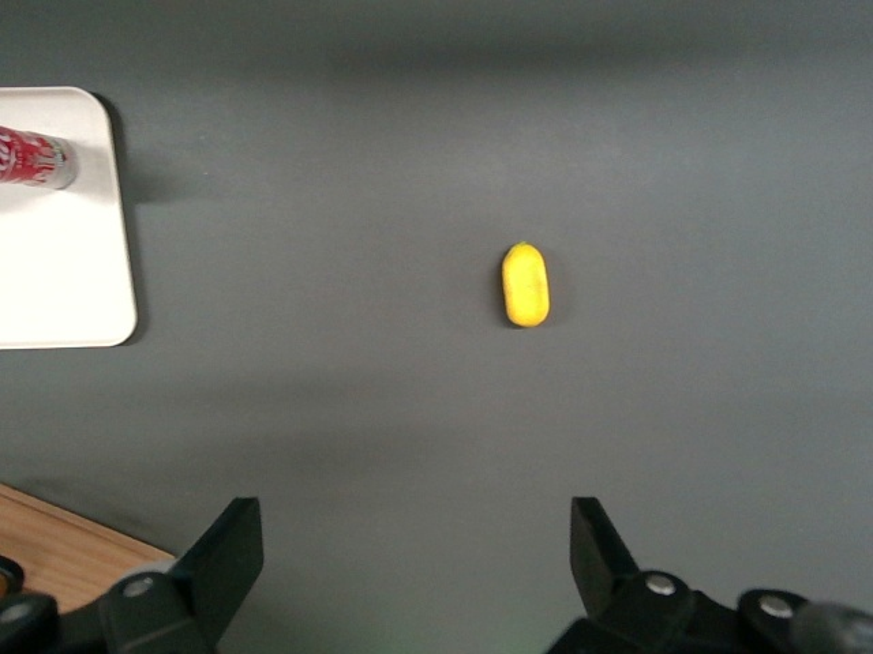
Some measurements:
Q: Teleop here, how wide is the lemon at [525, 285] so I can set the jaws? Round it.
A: roughly 5 centimeters
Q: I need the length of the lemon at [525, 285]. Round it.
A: roughly 9 centimeters
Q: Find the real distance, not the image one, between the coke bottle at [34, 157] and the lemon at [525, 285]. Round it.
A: roughly 47 centimeters
